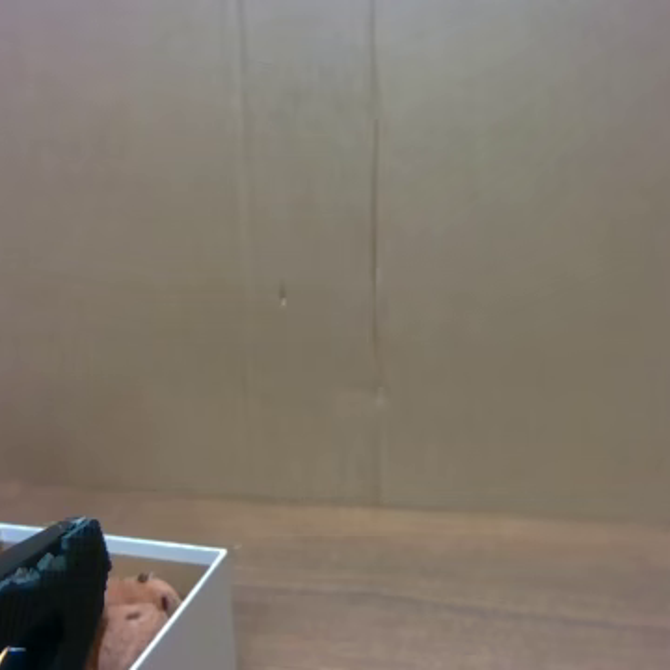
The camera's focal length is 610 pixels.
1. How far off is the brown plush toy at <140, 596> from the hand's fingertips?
334 mm
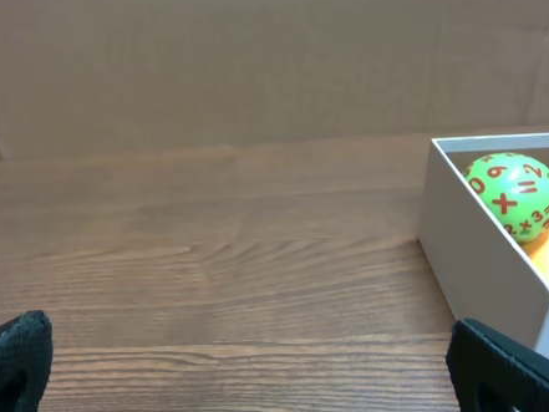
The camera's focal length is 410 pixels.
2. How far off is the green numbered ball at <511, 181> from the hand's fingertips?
246 mm
